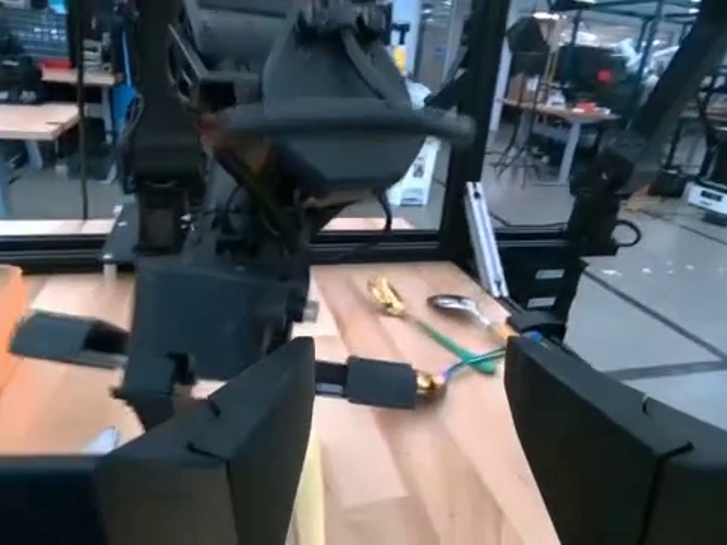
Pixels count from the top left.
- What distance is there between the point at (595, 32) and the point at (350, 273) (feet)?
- Straight line: 14.7 feet.
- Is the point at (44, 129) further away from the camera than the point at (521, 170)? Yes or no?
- no
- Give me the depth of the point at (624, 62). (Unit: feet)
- Maybe 13.3 feet.
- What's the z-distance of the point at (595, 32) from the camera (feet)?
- Maybe 13.4 feet.
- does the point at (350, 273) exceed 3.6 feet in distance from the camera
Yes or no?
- no
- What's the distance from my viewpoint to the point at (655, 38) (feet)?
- It's roughly 12.9 feet from the lens.
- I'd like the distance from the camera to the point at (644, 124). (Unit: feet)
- 2.1 feet from the camera.
